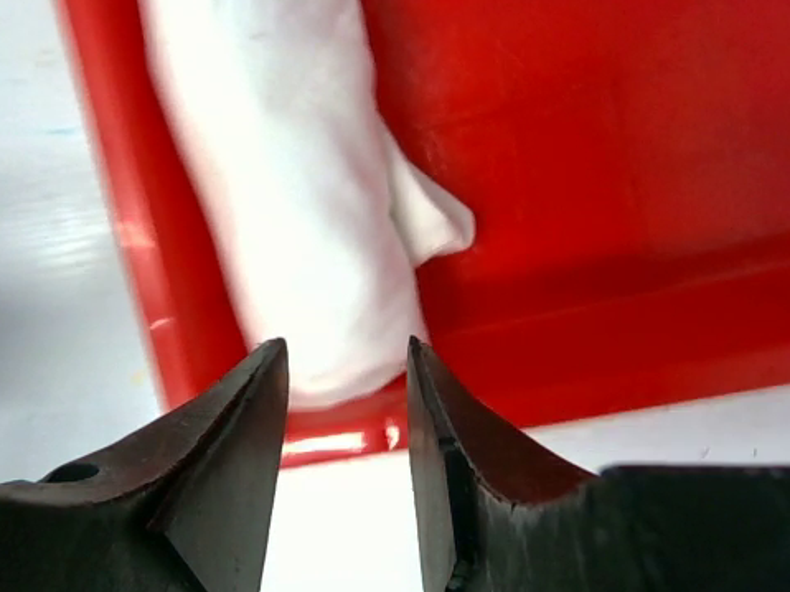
Is the gripper lined up with the fabric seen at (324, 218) to within 1 centimeter? Write 1 for yes and 0 for no.
=> 0
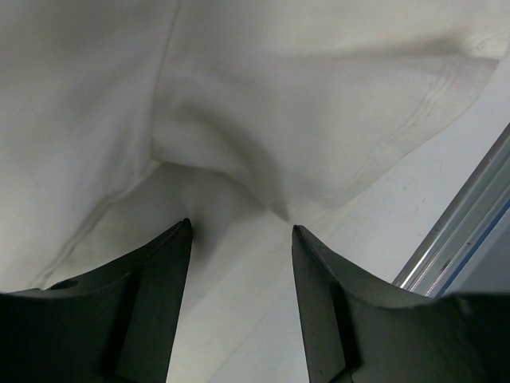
Is the gripper lined up with the cloth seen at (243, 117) to within 3 centimeters? Write 1 for yes and 0 for no.
=> 0
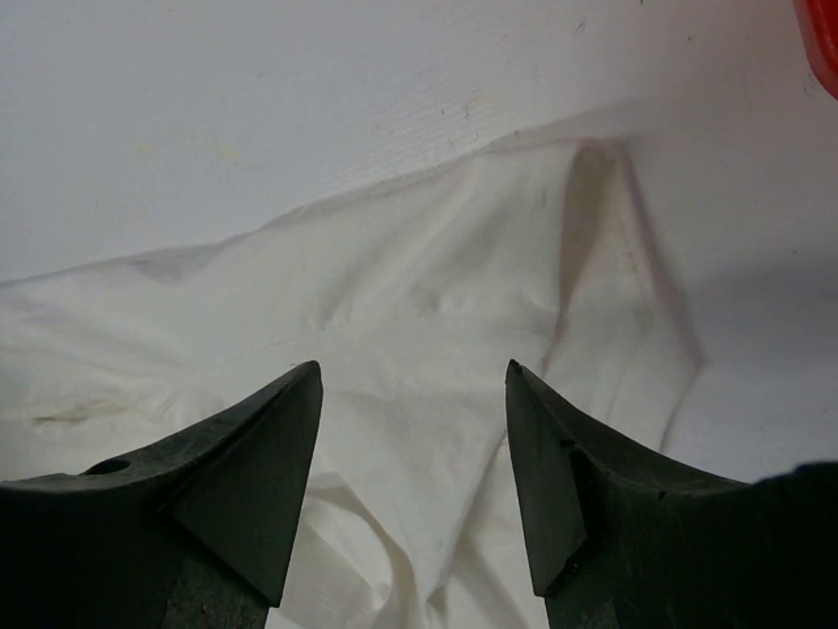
Is the gripper lined up with the cloth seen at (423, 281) to within 2 centimeters? Write 1 for yes and 0 for no.
=> 0
